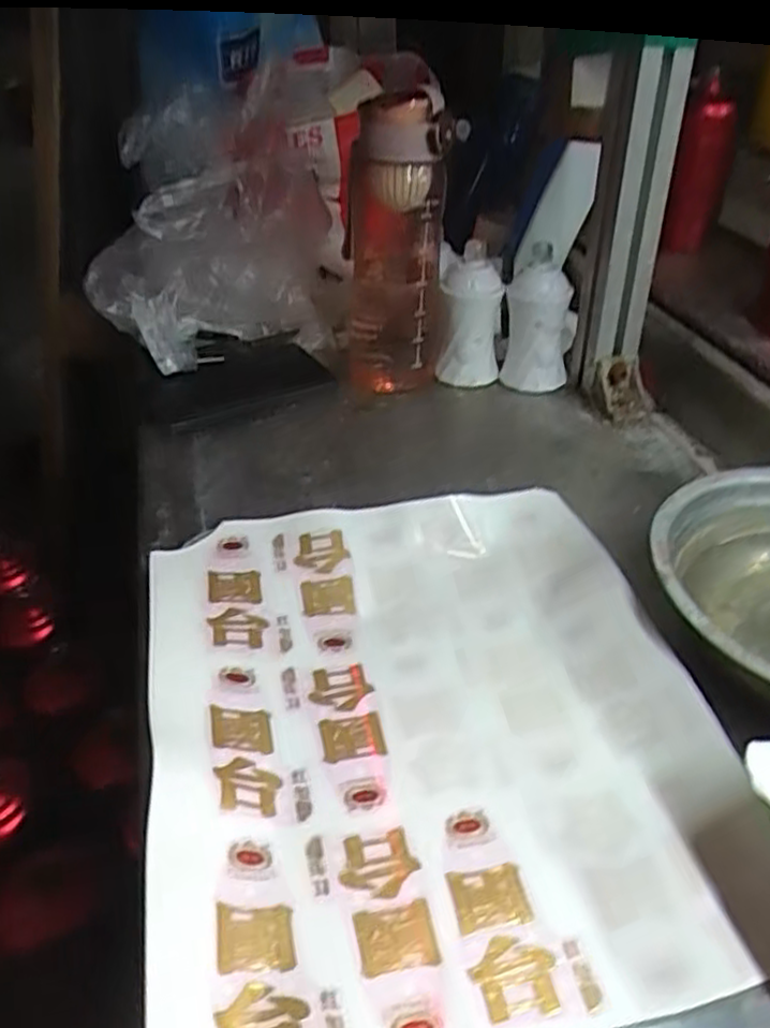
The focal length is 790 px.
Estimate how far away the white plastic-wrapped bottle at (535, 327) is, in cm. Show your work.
Endpoints: (542, 242), (531, 394)
True span ~ 13.4 cm
Span in the image = sqrt((542 - 531)**2 + (394 - 242)**2) = 152 px
Distance = focal length * true span / span in the image = 790 * 13.4 / 152 = 69.6 cm
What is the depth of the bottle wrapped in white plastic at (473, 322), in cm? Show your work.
Endpoints: (476, 239), (465, 389)
True span ~ 13.5 cm
Span in the image = sqrt((476 - 465)**2 + (389 - 239)**2) = 150 px
Distance = focal length * true span / span in the image = 790 * 13.5 / 150 = 71.1 cm
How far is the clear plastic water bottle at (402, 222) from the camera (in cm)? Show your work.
Endpoints: (411, 52), (383, 395)
True span ~ 29.0 cm
Span in the image = sqrt((411 - 383)**2 + (395 - 52)**2) = 344 px
Distance = focal length * true span / span in the image = 790 * 29.0 / 344 = 66.6 cm
